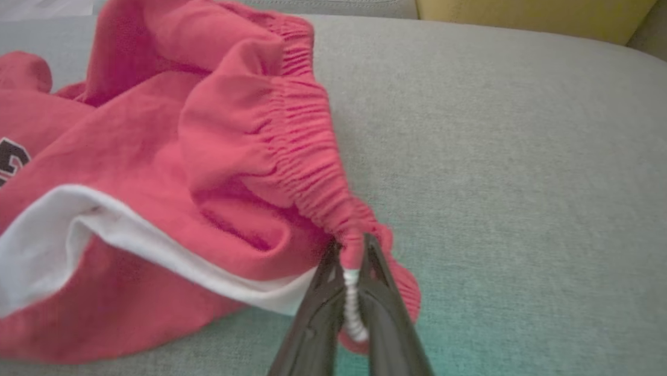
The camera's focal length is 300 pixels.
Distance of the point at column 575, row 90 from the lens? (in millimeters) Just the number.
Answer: 238
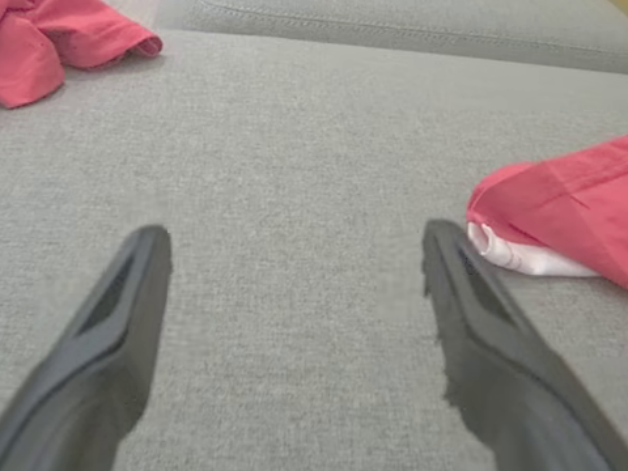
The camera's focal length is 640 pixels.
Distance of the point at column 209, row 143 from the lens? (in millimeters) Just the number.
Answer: 325
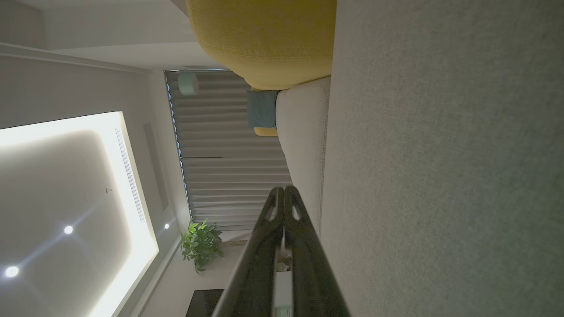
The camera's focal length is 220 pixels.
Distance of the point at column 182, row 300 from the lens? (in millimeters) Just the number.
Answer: 2939
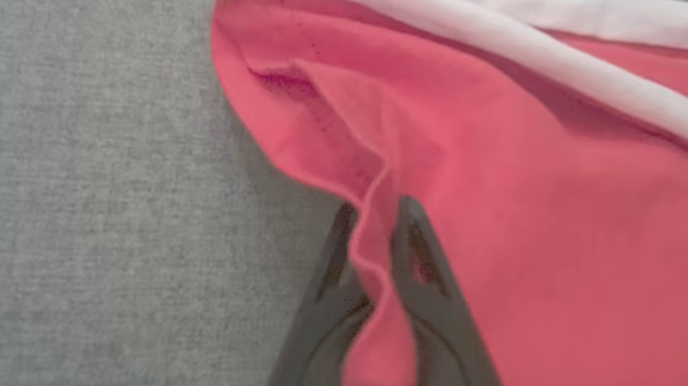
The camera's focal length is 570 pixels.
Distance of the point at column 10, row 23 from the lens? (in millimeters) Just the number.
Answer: 145
